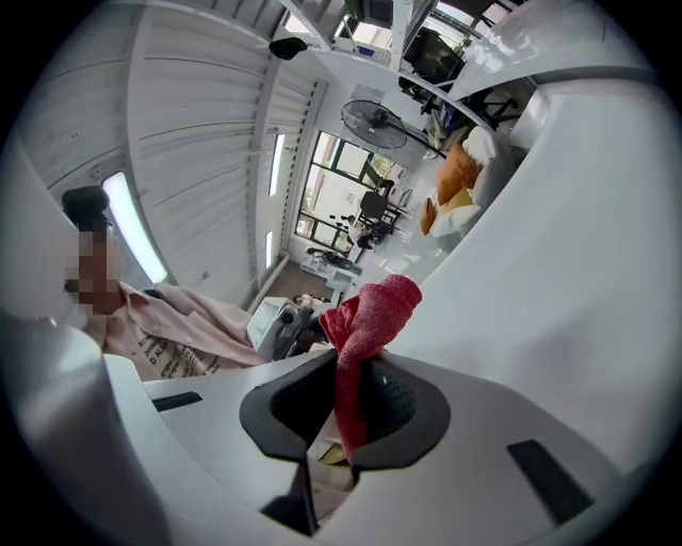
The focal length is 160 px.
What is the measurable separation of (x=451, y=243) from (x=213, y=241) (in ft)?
10.980

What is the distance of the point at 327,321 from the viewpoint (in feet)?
0.350

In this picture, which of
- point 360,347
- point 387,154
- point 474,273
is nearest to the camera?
point 360,347

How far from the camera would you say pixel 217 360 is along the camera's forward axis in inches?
10.64

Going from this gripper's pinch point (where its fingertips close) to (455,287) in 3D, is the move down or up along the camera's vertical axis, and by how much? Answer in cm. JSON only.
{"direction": "up", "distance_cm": 2.8}

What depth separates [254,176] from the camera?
2456 mm

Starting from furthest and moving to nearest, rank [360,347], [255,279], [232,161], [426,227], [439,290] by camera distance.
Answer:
[255,279]
[232,161]
[426,227]
[439,290]
[360,347]

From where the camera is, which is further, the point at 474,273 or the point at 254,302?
the point at 254,302

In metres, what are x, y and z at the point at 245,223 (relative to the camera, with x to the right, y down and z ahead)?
(-2.235, -1.066, 3.084)

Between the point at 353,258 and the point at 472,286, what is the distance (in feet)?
14.619

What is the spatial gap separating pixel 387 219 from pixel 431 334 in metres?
3.151

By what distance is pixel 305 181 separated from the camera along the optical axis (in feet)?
13.674

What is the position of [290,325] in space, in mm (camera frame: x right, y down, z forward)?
(-86, 79, 225)

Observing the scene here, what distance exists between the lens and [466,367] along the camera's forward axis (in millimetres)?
150

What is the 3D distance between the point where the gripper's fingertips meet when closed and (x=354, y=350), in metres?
0.023

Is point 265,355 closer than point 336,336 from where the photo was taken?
No

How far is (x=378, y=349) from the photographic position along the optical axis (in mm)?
91

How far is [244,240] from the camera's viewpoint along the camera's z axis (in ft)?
10.914

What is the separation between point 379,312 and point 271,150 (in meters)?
3.580

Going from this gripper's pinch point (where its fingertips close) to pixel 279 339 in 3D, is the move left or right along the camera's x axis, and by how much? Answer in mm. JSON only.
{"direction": "left", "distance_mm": 96}

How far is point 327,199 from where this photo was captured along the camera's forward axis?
4.500 metres

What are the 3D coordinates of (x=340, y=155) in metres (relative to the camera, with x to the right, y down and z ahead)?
(-0.207, -3.076, 3.684)

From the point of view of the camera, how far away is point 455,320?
20.5cm

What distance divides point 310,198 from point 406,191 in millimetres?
2817

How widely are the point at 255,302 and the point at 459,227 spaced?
4620 mm

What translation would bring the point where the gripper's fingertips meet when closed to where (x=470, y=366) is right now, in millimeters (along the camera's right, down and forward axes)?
(150, 57, 39)

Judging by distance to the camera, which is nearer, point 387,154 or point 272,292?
point 387,154
